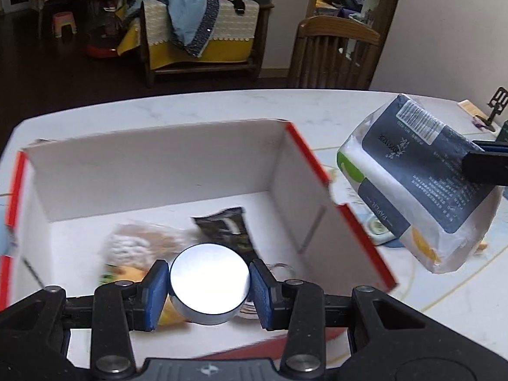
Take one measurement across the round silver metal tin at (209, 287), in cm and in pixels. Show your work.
Real size ≈ 3.8 cm
Endpoints: (209, 243), (209, 325)
Size in the image = 325 - 243 = 82 px
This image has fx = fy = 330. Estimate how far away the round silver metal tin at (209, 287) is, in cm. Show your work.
Depth = focal length * real size / size in the image = 330 * 3.8 / 82 = 15.3 cm
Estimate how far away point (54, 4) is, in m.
2.69
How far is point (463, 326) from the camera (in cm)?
28.9
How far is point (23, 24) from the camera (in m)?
2.99
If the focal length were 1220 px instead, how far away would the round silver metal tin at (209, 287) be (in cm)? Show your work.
Depth = focal length * real size / size in the image = 1220 * 3.8 / 82 = 56.5 cm
